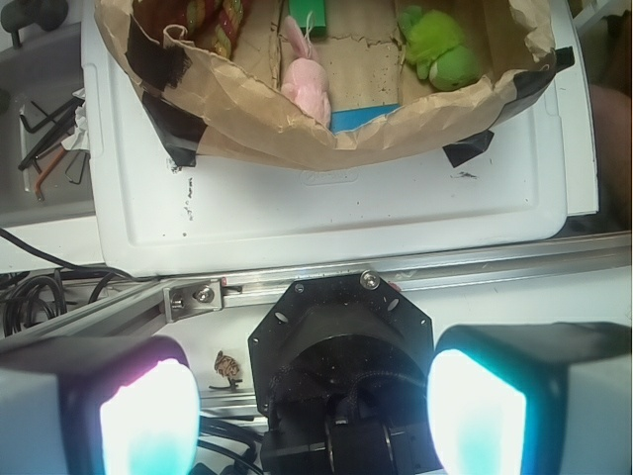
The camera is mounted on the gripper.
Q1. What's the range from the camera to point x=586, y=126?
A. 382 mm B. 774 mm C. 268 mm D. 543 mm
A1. C

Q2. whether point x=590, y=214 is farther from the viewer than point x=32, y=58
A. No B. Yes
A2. A

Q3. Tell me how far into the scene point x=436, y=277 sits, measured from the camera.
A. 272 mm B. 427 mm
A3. A

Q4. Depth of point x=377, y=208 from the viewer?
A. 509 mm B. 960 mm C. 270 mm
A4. C

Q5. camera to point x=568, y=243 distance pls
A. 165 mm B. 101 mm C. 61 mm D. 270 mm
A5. D

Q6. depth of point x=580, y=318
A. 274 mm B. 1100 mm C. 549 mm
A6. A

